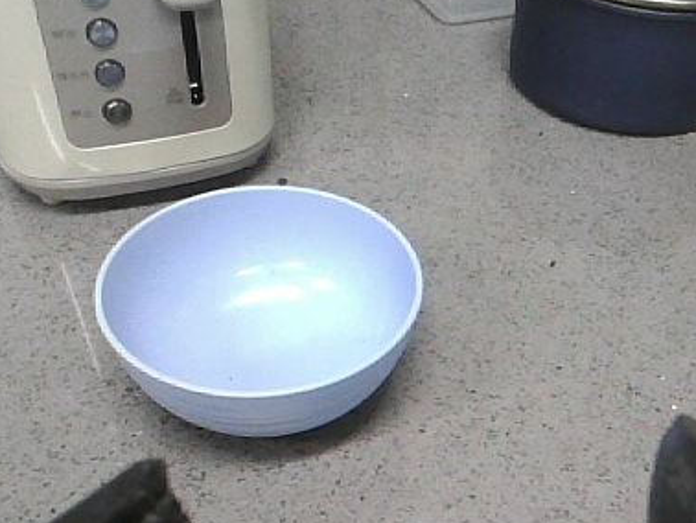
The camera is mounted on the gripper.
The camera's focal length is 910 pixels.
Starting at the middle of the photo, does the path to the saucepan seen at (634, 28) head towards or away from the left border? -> Away from.
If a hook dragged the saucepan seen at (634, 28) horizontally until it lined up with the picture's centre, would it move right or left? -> Left.
